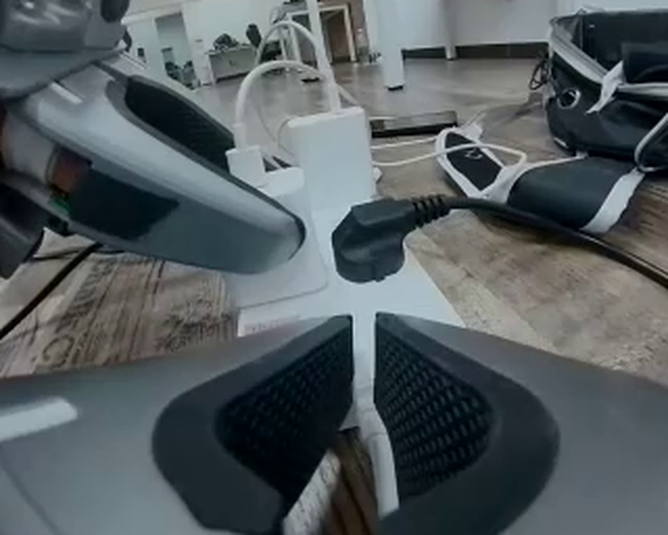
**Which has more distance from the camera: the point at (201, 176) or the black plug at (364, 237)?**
The black plug at (364, 237).

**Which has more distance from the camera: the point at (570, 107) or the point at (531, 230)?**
The point at (570, 107).

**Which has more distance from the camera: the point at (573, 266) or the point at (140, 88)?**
The point at (573, 266).

